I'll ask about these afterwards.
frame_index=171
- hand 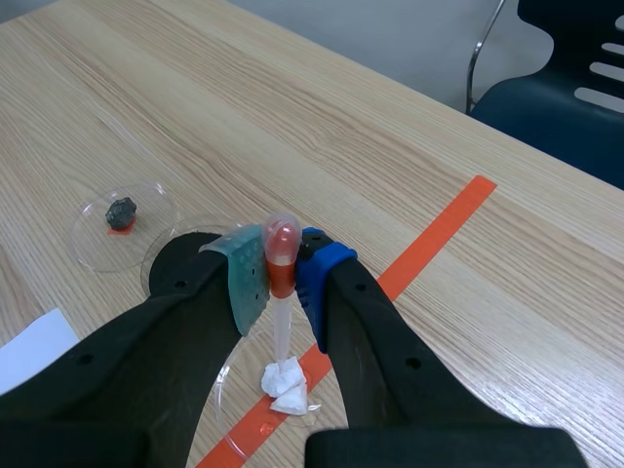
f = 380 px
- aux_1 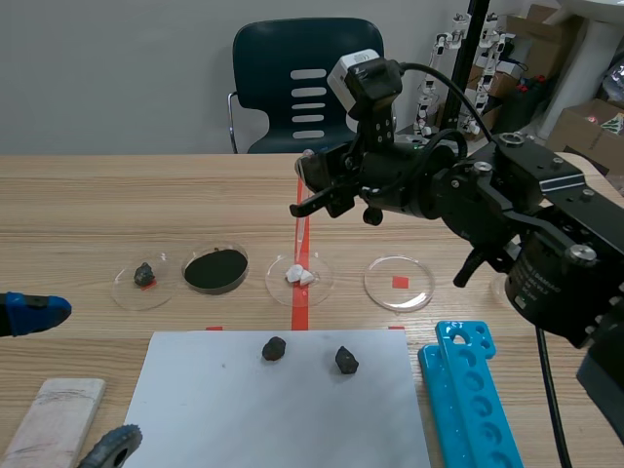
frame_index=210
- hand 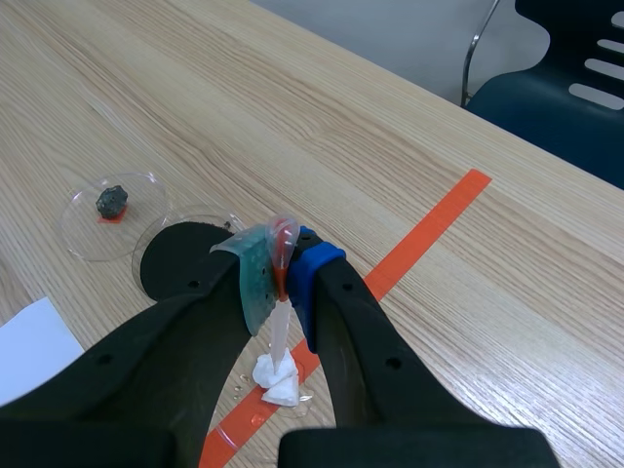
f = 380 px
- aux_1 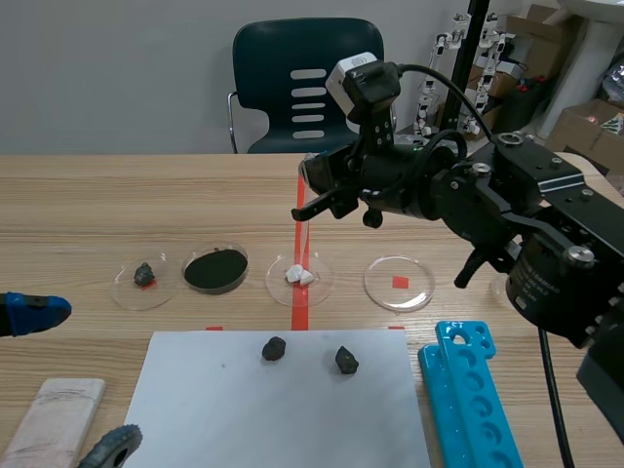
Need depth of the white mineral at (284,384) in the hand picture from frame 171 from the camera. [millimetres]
approximately 241 millimetres
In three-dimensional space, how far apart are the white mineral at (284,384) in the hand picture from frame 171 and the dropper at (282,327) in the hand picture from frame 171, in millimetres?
approximately 114 millimetres
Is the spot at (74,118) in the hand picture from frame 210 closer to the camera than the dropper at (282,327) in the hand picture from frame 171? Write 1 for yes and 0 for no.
0
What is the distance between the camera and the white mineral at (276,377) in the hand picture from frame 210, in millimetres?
approximately 240 millimetres
